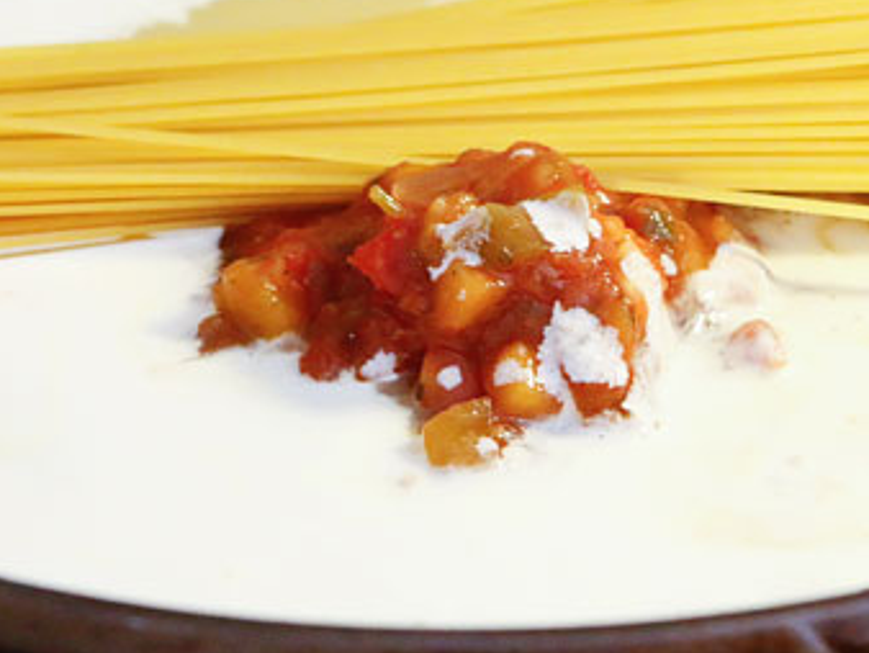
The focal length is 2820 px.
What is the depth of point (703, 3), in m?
0.42
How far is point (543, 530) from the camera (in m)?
0.37
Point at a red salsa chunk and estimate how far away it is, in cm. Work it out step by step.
Position in the image: (469, 289)
Edges: (217, 299), (710, 258)
Apparent size = √((710 − 217)² + (299 − 258)²) = 495 px
True size ≈ 6.7 cm
Depth = focal length × true size ÷ apparent size = 2820 × 6.7 ÷ 495 = 38.2 cm
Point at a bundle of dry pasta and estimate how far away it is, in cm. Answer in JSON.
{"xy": [602, 75], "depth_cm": 40.8}
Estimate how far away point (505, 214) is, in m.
0.38
